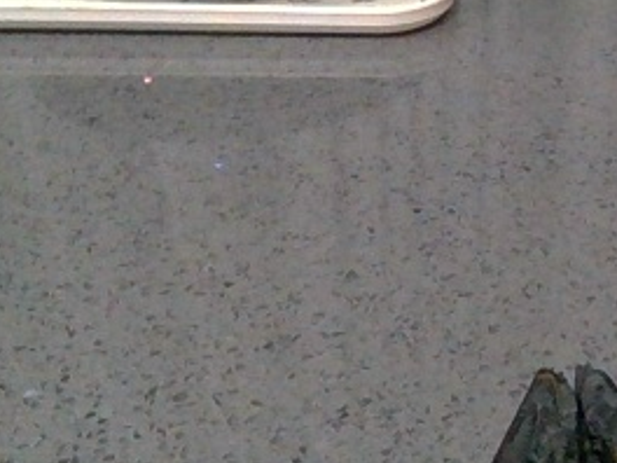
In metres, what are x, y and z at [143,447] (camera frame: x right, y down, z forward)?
(-0.035, 0.047, 0.215)

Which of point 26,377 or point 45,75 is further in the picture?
point 45,75

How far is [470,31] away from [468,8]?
0.028 m

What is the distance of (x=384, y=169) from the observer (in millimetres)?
308

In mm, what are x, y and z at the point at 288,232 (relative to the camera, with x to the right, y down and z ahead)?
(-5, 0, 282)

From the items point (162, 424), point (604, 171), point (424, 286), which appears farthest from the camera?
point (604, 171)

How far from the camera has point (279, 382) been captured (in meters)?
0.228

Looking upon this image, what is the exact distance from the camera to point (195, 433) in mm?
217

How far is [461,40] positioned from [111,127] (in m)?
0.149

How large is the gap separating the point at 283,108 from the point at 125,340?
0.130 meters

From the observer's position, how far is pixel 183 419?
0.221 m

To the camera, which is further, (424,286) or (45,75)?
(45,75)

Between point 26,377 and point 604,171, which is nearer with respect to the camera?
point 26,377

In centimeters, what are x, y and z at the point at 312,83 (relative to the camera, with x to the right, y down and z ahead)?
(0.2, -5.8, 36.7)

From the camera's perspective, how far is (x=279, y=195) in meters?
0.299

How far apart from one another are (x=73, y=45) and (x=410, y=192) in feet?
0.619

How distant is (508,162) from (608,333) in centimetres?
9.1

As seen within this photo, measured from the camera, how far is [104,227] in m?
0.292

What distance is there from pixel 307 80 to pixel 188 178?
0.079 meters

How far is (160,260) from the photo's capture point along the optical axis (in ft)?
0.903

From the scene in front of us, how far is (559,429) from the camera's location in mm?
85

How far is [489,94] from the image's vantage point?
0.350 metres

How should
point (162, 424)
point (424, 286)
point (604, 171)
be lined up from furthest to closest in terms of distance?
point (604, 171), point (424, 286), point (162, 424)
